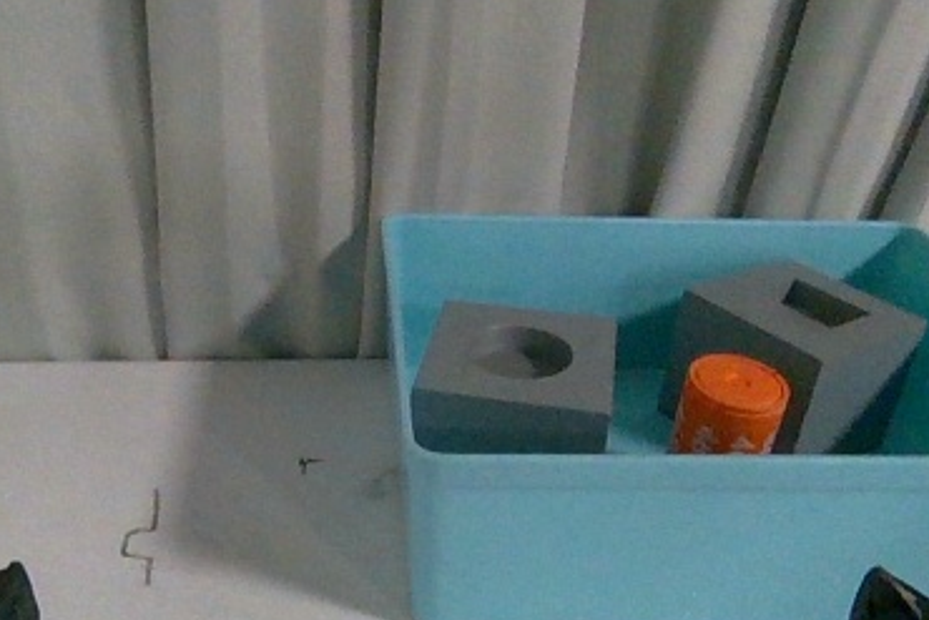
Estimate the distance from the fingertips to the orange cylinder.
Roughly 386 millimetres.
